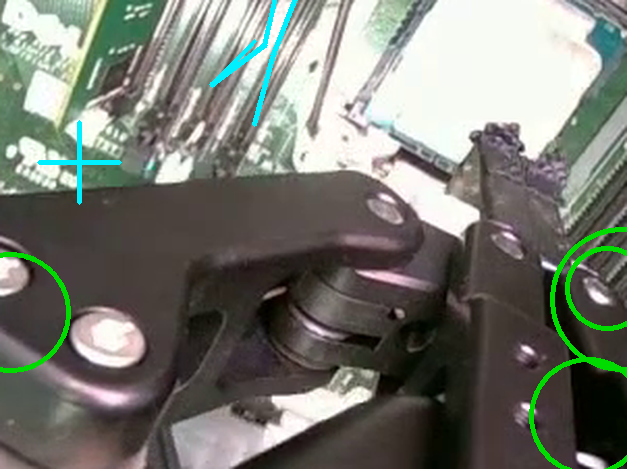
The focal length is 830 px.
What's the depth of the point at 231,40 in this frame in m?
roughly 0.210 m
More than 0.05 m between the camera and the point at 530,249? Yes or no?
yes
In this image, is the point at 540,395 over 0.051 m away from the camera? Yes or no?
yes
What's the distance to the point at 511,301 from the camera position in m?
roughly 0.104 m
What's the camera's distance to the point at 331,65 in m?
roughly 0.209 m
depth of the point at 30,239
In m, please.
roughly 0.079 m
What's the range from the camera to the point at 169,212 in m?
roughly 0.094 m
